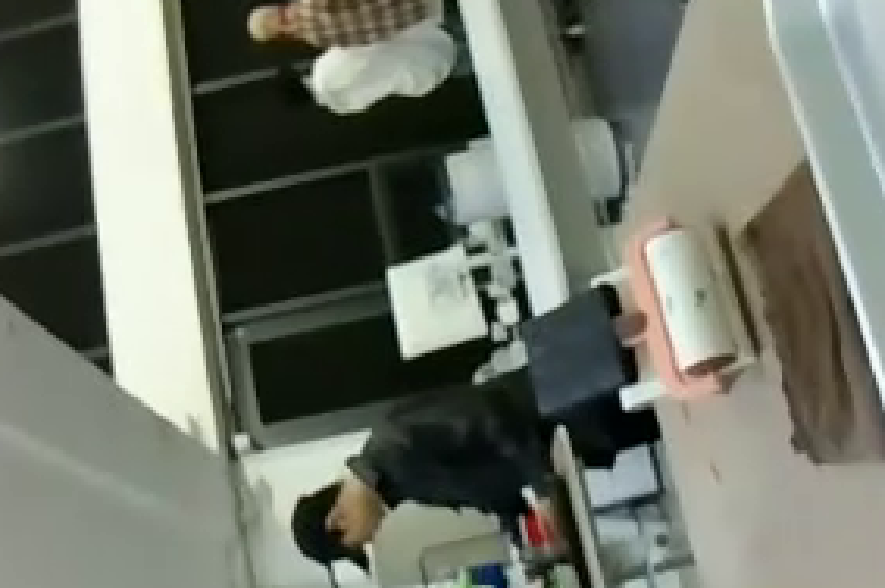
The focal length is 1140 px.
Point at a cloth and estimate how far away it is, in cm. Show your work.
Position in the image: (811, 317)
Edge pixels: (782, 188), (847, 462)
Apparent size = sqrt((847 - 782)^2 + (462 - 188)^2) = 282 px
Physical size: about 16.5 cm
Distance from the camera = focal length * physical size / apparent size = 1140 * 16.5 / 282 = 66.7 cm
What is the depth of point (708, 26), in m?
0.747
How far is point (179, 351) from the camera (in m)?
6.444
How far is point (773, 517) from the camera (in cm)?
86.2
